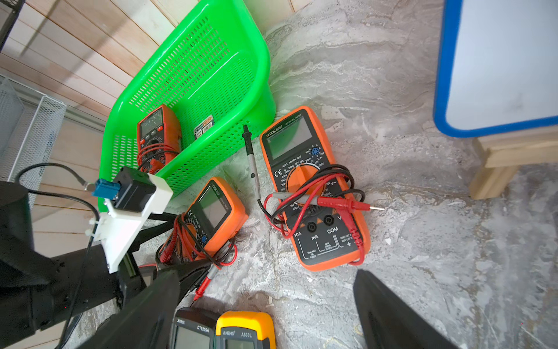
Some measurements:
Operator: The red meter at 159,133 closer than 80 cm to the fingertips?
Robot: yes
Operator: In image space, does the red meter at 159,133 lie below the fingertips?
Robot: no
